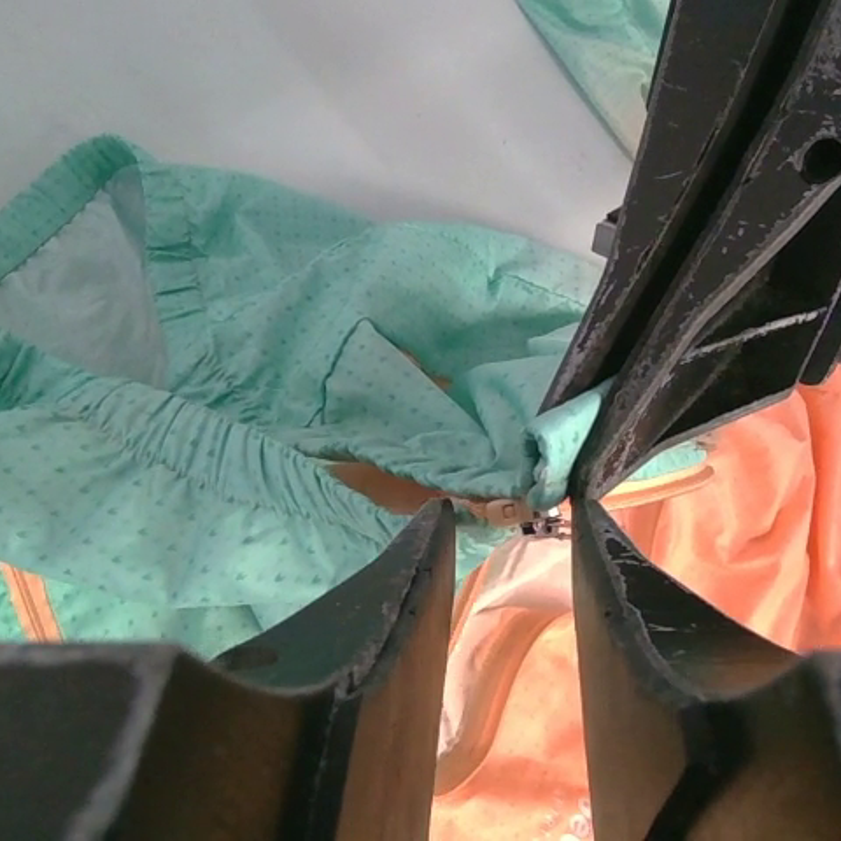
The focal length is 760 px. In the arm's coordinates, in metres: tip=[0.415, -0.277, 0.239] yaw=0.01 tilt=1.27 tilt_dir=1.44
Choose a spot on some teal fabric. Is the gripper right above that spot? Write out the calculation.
Teal fabric: at (77, 416)
Spot straight below the gripper: (511, 512)
Gap right in the image: about -0.095 m
Gap up in the image: about 0.045 m
Image right, in the arm's axes = (cos(yaw), sin(yaw)) = (cos(0.01), sin(0.01)) = (1.000, 0.010)
Image up, in the arm's axes = (-sin(yaw), cos(yaw)) = (-0.010, 1.000)
Move = gap right * image right + gap up * image up = -0.095 * (1.000, 0.010) + 0.045 * (-0.010, 1.000) = (-0.095, 0.044) m
New position = tip + move = (0.415, -0.277) + (-0.095, 0.044) = (0.320, -0.233) m
Distance to move = sqrt((-0.095)^2 + 0.044^2) = 0.105 m
Lined up (within 0.02 m)? 0.105 >= 0.02, so no
